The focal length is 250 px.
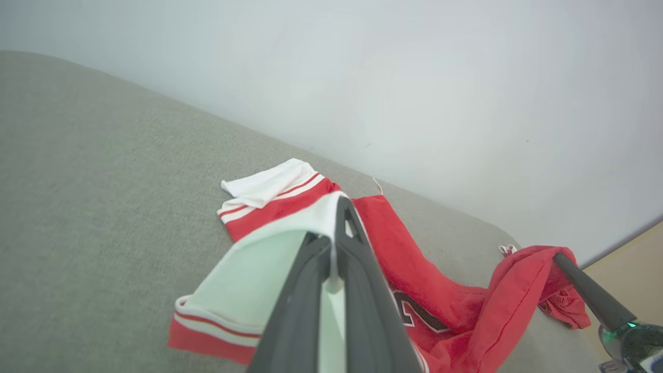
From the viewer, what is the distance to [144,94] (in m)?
0.354

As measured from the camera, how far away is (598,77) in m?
0.555

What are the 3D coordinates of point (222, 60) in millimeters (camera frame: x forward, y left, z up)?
(477, 213, 268)

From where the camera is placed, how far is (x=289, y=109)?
54.9 cm

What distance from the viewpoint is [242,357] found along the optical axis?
176mm

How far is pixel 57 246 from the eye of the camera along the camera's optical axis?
17.0 centimetres

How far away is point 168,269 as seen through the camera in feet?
0.638

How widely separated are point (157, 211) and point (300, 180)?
166 millimetres

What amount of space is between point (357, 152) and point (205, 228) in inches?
18.01

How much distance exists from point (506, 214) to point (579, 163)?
24.4cm

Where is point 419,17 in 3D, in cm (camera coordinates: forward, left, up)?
(46.2, -16.5, 34.2)

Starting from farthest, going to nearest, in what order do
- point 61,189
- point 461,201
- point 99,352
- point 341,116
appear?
point 461,201 > point 341,116 > point 61,189 > point 99,352

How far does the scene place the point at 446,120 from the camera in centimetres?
59.7

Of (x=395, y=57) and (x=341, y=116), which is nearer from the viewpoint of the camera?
(x=395, y=57)

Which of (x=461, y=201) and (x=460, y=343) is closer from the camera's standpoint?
(x=460, y=343)

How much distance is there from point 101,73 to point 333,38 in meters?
0.384

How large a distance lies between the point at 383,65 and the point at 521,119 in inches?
15.31

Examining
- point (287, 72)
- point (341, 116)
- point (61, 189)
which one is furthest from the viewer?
point (341, 116)

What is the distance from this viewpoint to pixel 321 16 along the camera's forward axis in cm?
44.9

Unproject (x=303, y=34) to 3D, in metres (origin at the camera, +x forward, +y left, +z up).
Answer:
(0.464, 0.053, 0.309)

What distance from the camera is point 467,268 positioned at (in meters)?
0.401

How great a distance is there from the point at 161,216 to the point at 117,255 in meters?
0.048
